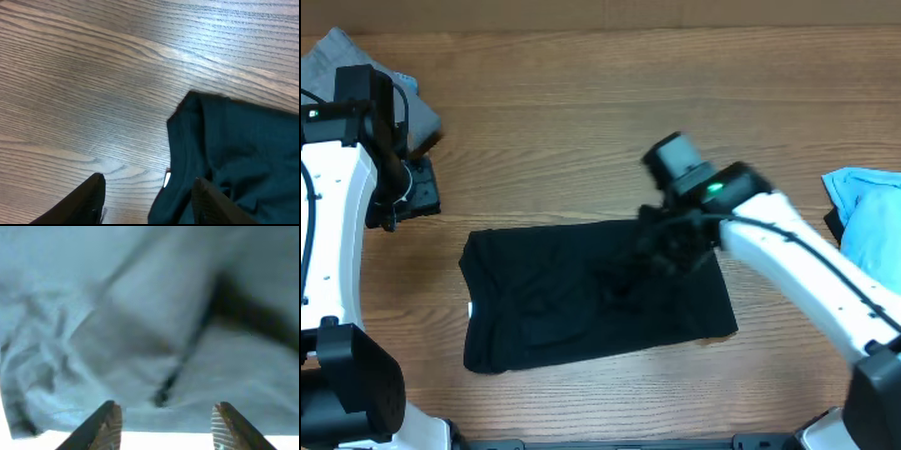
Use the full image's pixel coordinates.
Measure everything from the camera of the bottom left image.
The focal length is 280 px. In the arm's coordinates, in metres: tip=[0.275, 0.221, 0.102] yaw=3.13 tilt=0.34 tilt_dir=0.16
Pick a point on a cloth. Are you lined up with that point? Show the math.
Cloth: at (238, 288)
Where the gripper would land: (220, 297)
Offset right in the picture ≈ 0.010 m
Offset up in the picture ≈ 0.006 m
Picture right, in the arm's axes = (cos(yaw), sin(yaw)) = (cos(3.13), sin(3.13)) = (-1.000, 0.012)
Picture up, in the arm's axes = (-sin(yaw), cos(yaw)) = (-0.012, -1.000)
Move = offset right * picture right + offset up * picture up = 0.010 * (-1.000, 0.012) + 0.006 * (-0.012, -1.000) = (-0.010, -0.006) m
Goal = tip + move = (0.275, 0.221) + (-0.010, -0.006) = (0.265, 0.215) m
Length of the move = sqrt((-0.010)^2 + (-0.006)^2) = 0.012 m
Lined up (within 0.02 m)? 0.012 < 0.02, so yes
